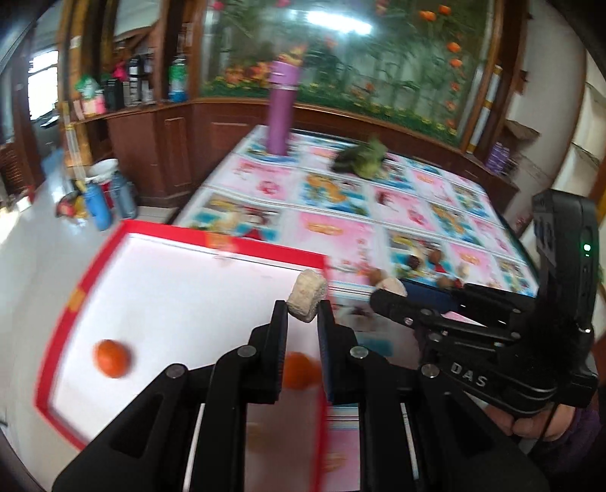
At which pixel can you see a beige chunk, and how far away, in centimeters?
(307, 297), 11.1 centimeters

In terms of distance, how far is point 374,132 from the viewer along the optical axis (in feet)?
3.871

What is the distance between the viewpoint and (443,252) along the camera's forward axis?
35.3 centimetres

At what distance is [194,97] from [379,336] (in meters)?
1.494

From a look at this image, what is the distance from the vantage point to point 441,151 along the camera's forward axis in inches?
47.01

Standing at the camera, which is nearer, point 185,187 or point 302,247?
point 302,247

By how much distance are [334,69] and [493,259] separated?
124.8 cm

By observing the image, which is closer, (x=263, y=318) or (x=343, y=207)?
(x=263, y=318)

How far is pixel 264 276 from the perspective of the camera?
251 millimetres

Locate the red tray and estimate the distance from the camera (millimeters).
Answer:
(224,246), 249 millimeters

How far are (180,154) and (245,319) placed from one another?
1429 mm

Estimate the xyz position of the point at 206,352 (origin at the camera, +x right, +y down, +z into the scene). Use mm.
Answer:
(-81, 90, 178)

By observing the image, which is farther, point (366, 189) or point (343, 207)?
point (366, 189)

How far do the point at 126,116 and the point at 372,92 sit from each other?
148.9 centimetres

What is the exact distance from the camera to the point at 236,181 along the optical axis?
1.287ft

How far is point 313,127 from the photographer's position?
119.1 centimetres

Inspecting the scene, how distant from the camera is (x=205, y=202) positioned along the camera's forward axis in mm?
330

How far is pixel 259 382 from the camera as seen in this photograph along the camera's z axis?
6.5 cm

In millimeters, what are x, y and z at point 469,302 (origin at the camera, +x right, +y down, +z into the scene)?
(132, 41, 143)
